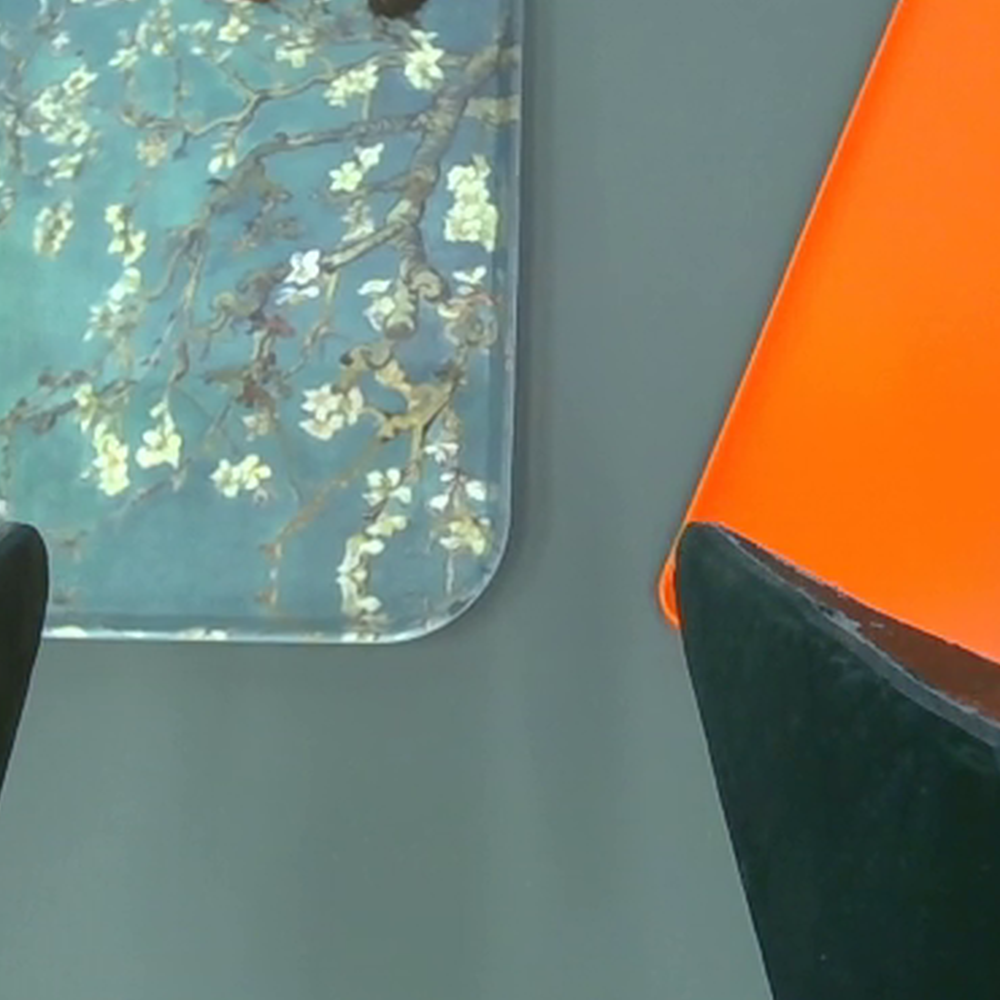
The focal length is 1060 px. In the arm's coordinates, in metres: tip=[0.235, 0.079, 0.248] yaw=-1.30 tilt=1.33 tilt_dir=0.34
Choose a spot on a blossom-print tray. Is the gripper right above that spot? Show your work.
Blossom-print tray: at (187, 325)
Going straight down, the gripper lands at: (555, 757)
Gap right in the image ≈ -0.145 m
Gap up in the image ≈ 0.181 m
Image right, in the arm's axes = (cos(yaw), sin(yaw)) = (cos(-1.30), sin(-1.30)) = (0.267, -0.964)
Image up, in the arm's axes = (-sin(yaw), cos(yaw)) = (0.964, 0.267)
Move = gap right × image right + gap up × image up = -0.145 × (0.267, -0.964) + 0.181 × (0.964, 0.267) = (0.136, 0.188) m
New position = tip + move = (0.235, 0.079) + (0.136, 0.188) = (0.371, 0.267) m
Length of the move = √(0.136² + 0.188²) = 0.232 m
Lined up (within 0.02 m)? 0.232 ≥ 0.02, so no
